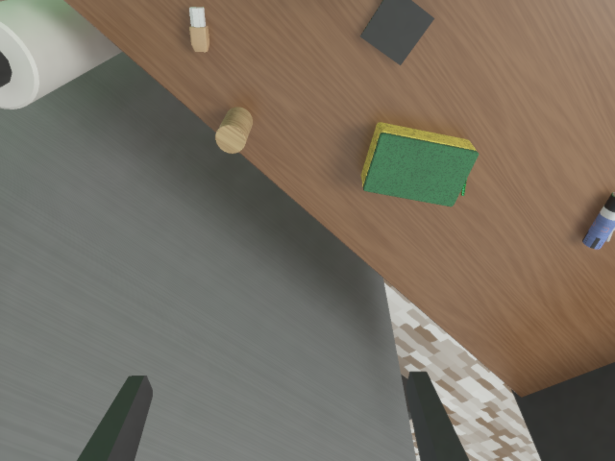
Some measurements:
Report the depth value at the plug at <199, 30>. Answer in cm. Reply in plain English.
Answer: It's 36 cm away.
Please give distance of the battery at <602, 225> from the sponge at <417, 164>. Answer in cm. Reply in plain English.
Answer: Around 25 cm, point to point.
Find out if the tile at <397, 28> is farther than 50 cm from the camera
Yes or no?
Answer: No.
So how far away from us is the cylinder at <233, 130> in this picture? Answer in cm. Reply in plain English.
Answer: About 37 cm from the camera.
